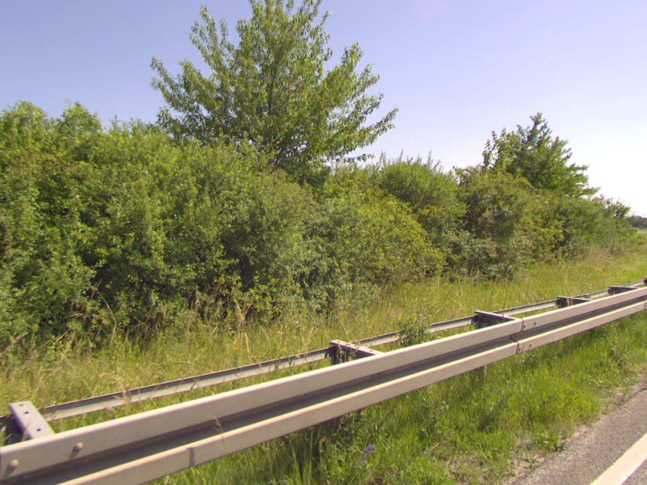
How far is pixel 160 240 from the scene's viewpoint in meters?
5.79

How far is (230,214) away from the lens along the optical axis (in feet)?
22.5

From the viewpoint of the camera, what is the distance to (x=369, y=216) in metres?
11.1

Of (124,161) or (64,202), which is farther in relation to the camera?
(124,161)

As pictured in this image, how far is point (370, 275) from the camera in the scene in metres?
9.98

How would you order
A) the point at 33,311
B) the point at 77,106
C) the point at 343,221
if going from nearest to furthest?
the point at 33,311 → the point at 77,106 → the point at 343,221

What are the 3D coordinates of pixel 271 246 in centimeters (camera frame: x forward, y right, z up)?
(748, -76, -6)

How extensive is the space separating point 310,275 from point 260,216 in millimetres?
1756

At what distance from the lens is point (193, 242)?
6845 mm

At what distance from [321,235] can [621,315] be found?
14.5ft

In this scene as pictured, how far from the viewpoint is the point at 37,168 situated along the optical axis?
6367 millimetres

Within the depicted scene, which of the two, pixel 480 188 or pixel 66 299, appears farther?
pixel 480 188

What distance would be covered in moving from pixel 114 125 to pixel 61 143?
183cm

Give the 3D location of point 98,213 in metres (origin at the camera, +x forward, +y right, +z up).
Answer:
(6.21, -2.81, 0.34)

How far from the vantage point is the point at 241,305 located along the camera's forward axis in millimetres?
7524

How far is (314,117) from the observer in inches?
454

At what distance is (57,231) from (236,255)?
2.82 metres

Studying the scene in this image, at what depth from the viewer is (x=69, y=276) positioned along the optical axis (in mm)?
5252

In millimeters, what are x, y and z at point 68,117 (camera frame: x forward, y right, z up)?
(7214, -3741, 1775)

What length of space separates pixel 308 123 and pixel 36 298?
6.77m

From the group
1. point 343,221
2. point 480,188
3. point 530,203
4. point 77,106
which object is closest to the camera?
point 77,106

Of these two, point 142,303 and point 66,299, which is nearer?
point 66,299

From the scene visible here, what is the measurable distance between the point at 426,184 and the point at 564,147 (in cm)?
1538
